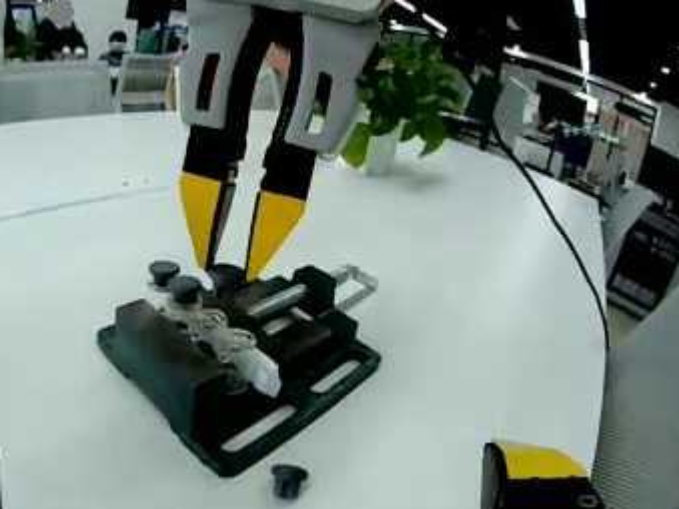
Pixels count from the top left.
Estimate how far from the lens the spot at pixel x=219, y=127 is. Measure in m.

Approximately 0.175m.

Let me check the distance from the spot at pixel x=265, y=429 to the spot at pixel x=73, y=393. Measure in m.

Approximately 0.114m.

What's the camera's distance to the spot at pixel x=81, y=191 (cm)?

Approximately 46.6cm.

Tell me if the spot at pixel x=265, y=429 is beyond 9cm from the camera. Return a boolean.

True

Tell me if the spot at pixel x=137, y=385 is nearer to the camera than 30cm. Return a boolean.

True

